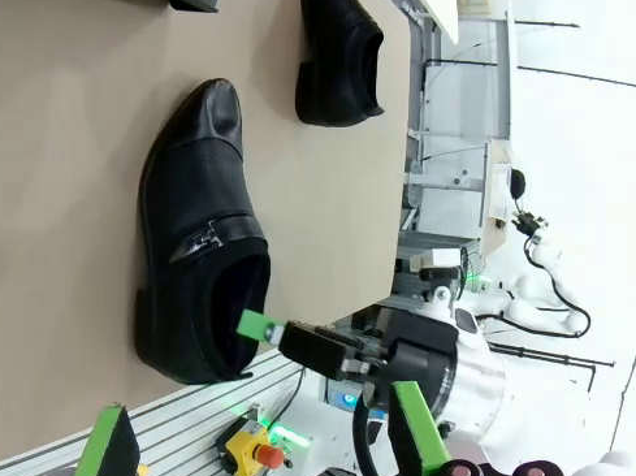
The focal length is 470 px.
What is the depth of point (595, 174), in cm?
291.2
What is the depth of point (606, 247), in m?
2.87
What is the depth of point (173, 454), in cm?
69.4
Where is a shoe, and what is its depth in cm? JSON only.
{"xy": [207, 255], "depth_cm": 35.9}
